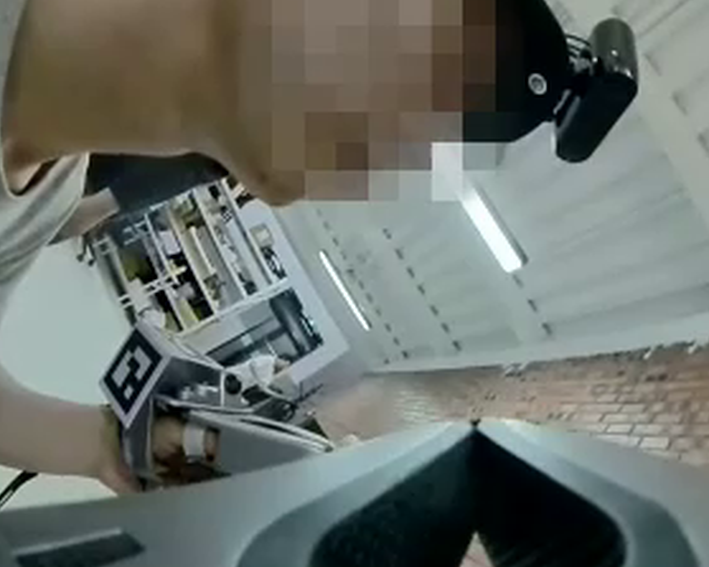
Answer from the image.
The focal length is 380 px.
What's the depth to the spot at column 562, row 176? I need it in m. No need to be exact. -> Approx. 2.0 metres
Order the spot at column 644, row 13 and the spot at column 527, row 156 by distance to the camera: which is closest? -> The spot at column 644, row 13
The spot at column 697, row 247 vs the spot at column 583, row 202: is the first one nearer the camera? -> Yes
Ranking the spot at column 674, row 227 and the spot at column 600, row 176 by distance from the camera, which comes out farther? -> The spot at column 600, row 176
So how far is the spot at column 600, row 176 from the spot at column 644, row 13? I need it in m. No need to be exact. -> Approx. 0.9 metres
